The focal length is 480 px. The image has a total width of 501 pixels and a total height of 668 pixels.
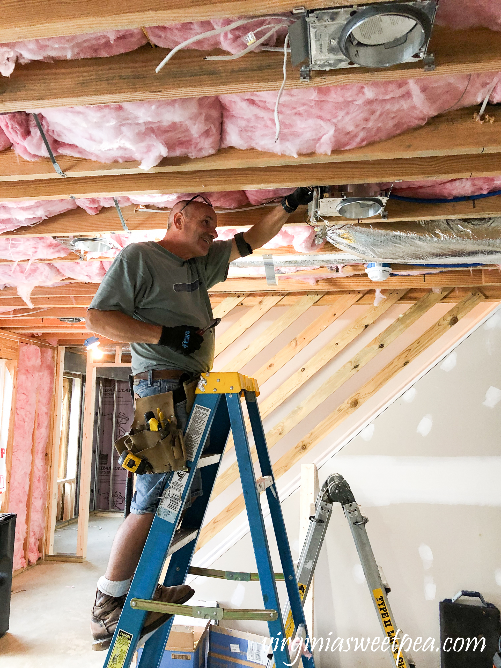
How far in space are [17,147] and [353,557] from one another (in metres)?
3.00

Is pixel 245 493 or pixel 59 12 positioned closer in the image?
pixel 59 12

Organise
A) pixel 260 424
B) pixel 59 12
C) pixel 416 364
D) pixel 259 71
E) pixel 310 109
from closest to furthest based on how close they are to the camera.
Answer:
pixel 59 12 → pixel 259 71 → pixel 310 109 → pixel 260 424 → pixel 416 364

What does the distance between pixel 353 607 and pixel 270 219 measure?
260 cm

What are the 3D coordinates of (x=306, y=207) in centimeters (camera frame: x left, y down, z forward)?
(-25, -57, 217)

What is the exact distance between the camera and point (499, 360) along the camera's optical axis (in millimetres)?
3318

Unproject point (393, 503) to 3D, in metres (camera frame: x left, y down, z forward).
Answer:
(-0.97, 1.15, 3.25)

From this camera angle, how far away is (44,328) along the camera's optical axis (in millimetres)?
4953

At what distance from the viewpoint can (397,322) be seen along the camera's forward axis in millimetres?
3730

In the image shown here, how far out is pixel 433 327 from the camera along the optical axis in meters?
3.65

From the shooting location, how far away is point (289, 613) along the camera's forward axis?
2199mm

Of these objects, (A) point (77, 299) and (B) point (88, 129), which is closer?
(B) point (88, 129)

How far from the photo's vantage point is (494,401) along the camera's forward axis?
3291 millimetres

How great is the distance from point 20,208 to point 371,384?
2590mm

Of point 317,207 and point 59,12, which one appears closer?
point 59,12

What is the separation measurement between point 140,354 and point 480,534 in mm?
2647

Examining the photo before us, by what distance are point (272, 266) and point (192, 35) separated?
5.23 feet

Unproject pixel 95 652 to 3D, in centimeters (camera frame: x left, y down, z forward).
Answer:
(112, 231, 348)

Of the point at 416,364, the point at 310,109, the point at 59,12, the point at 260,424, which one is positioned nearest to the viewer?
the point at 59,12

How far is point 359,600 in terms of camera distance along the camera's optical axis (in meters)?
3.15

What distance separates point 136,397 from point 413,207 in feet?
4.69

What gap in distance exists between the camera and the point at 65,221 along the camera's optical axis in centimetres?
229

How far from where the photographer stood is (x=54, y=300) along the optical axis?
3.72m
